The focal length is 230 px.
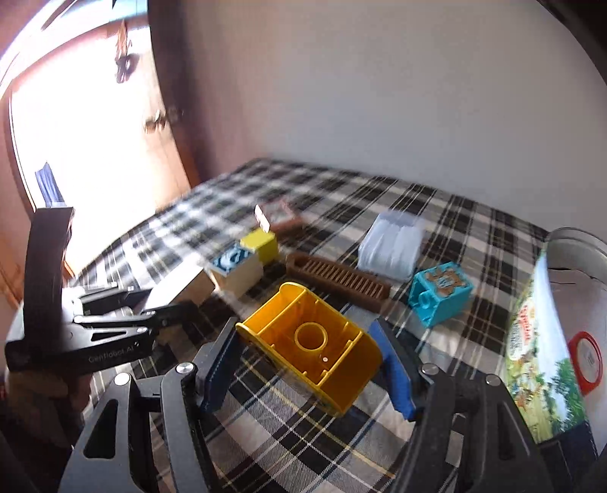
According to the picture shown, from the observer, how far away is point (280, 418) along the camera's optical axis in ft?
0.398

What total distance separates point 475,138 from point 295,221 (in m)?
0.286

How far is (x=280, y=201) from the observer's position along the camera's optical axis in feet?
1.028

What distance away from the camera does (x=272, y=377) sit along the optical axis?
14.5 centimetres

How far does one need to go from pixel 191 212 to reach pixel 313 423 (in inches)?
15.37

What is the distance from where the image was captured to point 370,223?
268 millimetres

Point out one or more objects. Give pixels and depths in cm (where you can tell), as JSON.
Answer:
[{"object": "box", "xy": [182, 284], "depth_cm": 17.9}, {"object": "round printed tin", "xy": [550, 341]}, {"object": "hollow yellow toy block", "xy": [311, 341], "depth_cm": 9.1}]

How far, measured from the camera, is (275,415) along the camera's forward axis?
0.123 metres

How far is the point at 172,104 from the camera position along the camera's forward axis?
0.512 meters

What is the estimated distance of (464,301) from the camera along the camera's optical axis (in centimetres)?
14.6

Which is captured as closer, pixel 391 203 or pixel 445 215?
pixel 445 215

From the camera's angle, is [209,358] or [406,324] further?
[406,324]

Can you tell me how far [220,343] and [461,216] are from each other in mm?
308

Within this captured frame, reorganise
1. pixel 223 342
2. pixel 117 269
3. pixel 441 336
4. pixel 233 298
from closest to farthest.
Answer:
pixel 223 342
pixel 441 336
pixel 233 298
pixel 117 269

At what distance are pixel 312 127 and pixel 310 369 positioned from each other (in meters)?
0.456

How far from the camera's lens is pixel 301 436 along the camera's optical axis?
0.111 metres

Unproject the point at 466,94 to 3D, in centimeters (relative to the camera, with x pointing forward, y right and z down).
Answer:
(19.9, 22.1, -22.9)

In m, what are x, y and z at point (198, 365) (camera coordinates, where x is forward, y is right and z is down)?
(0.076, -0.041, 0.040)
